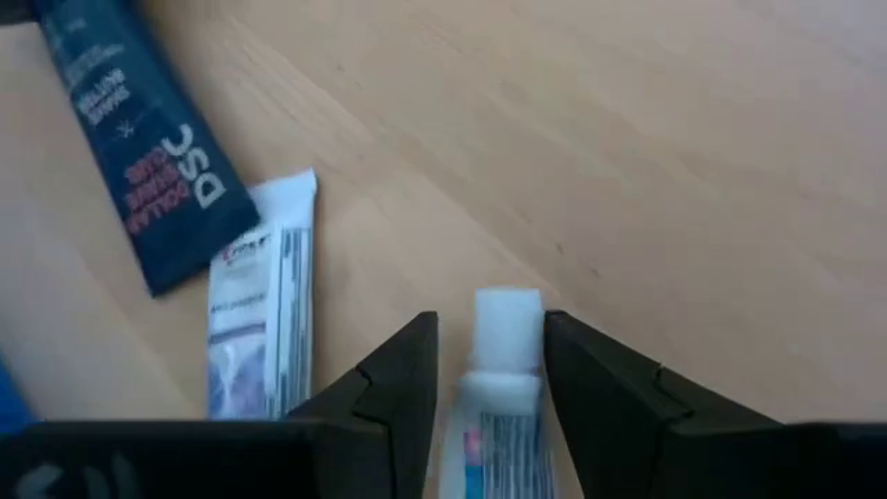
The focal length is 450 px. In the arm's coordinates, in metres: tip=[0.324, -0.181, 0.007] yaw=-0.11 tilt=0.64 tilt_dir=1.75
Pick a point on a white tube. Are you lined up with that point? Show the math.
White tube: pixel (502, 402)
Where the gripper would land if it went straight down: (490, 329)
Gap right in the picture ~ 0.003 m
Gap up in the picture ~ -0.018 m
Picture right, in the arm's axes = (cos(yaw), sin(yaw)) = (cos(-0.11), sin(-0.11)) = (0.994, -0.110)
Picture up, in the arm's axes = (-sin(yaw), cos(yaw)) = (0.110, 0.994)
Move = gap right * picture right + gap up * picture up = 0.003 * (0.994, -0.110) + (-0.018) * (0.110, 0.994) = (0.001, -0.018) m
Goal = tip + move = (0.324, -0.181) + (0.001, -0.018) = (0.325, -0.199) m
Distance to move = sqrt(0.001**2 + (-0.018)**2) = 0.018 m
Lined up (within 0.02 m)? 0.018 < 0.02, so yes
